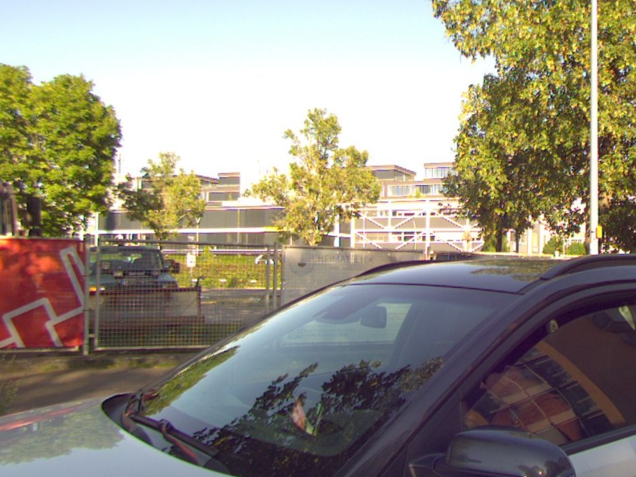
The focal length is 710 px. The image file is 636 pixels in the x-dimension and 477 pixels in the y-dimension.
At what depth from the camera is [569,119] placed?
16.4 meters

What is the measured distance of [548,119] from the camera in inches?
622

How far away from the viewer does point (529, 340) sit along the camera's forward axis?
3505 millimetres

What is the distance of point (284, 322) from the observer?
8.35ft

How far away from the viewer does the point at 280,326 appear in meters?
2.55

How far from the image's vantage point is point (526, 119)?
16.0 m

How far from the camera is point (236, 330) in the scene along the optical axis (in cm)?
284

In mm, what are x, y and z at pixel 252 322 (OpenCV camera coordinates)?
(-243, 319, 2827)

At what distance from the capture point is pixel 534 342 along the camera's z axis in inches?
144

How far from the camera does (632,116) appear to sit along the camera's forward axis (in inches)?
590
